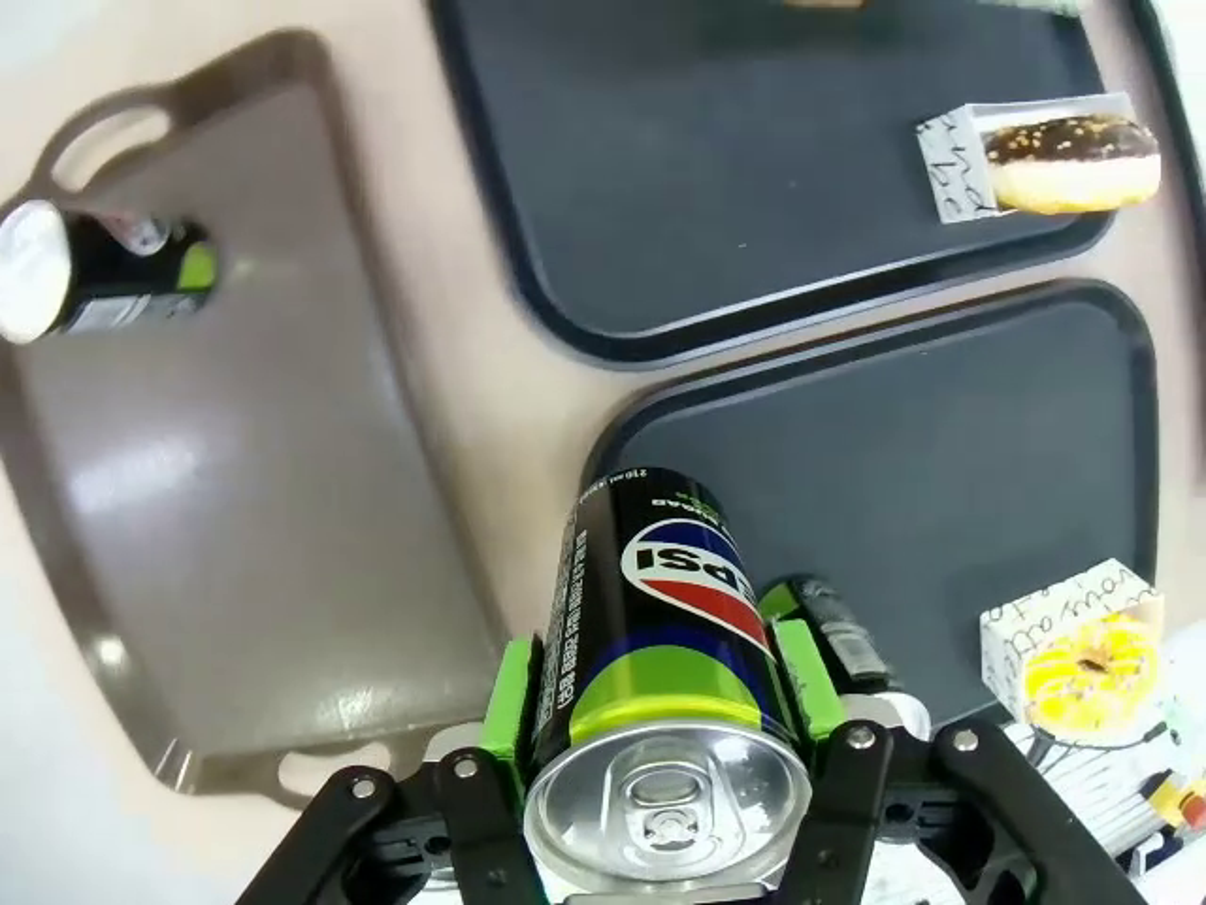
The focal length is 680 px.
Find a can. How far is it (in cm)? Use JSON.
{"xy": [671, 787], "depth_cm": 10.4}
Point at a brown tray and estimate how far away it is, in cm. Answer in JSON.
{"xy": [245, 532], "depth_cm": 33.4}
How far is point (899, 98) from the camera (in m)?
0.278
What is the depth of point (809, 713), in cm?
10.9
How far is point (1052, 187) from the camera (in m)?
0.215
